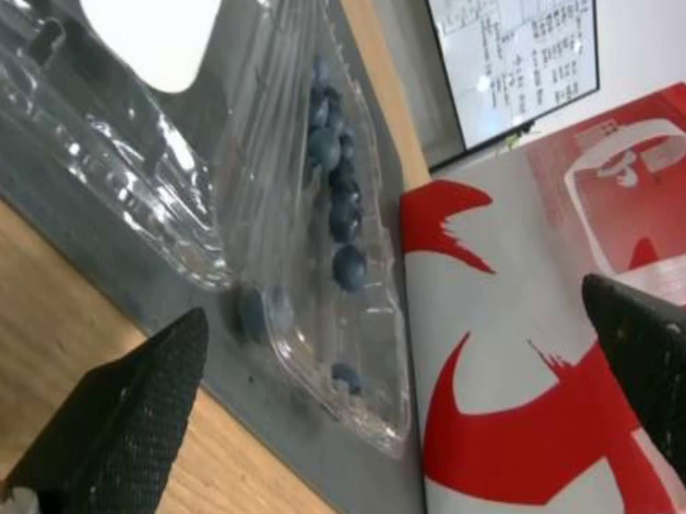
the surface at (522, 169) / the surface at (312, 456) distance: 35.3 centimeters
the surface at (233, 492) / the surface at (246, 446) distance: 1.2 centimeters
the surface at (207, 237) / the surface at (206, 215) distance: 0.6 centimeters
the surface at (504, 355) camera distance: 35.5 centimeters
